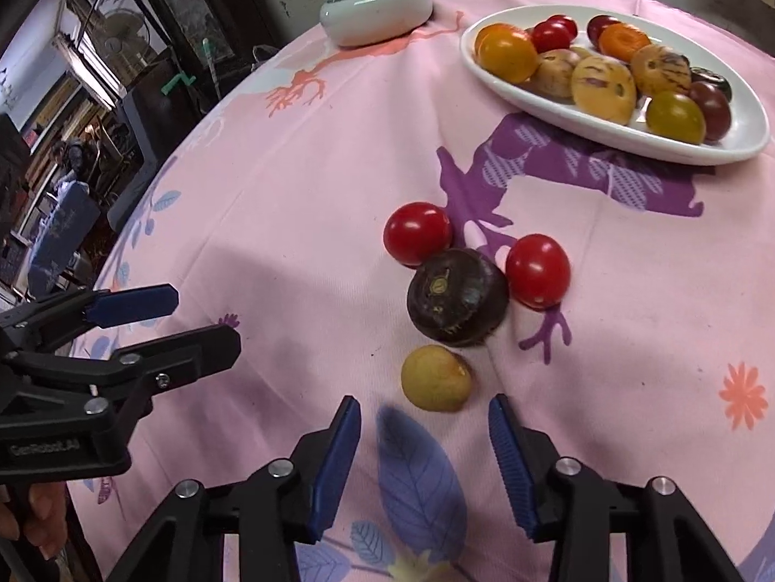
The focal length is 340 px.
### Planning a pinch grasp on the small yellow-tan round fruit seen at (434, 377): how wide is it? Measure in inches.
I'd say 1.1 in.

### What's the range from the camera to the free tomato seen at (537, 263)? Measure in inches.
5.0 in from the camera.

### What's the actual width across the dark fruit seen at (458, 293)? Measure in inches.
Around 1.6 in across.

